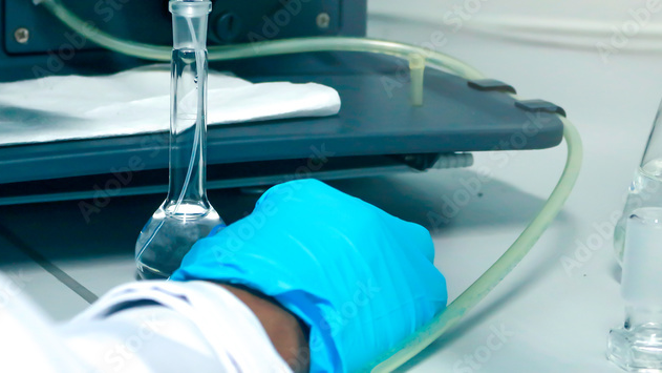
I want the one farther from the camera, the green tubing at pixel [252, 46] or the thin plastic tubing at pixel [192, 36].
the green tubing
What gripper opening do I need for the green tubing at pixel [252, 46] in millimeters?
8 millimeters
How far into the scene is the white absorbent pad, counting from the camera in millimeters?
759 millimeters
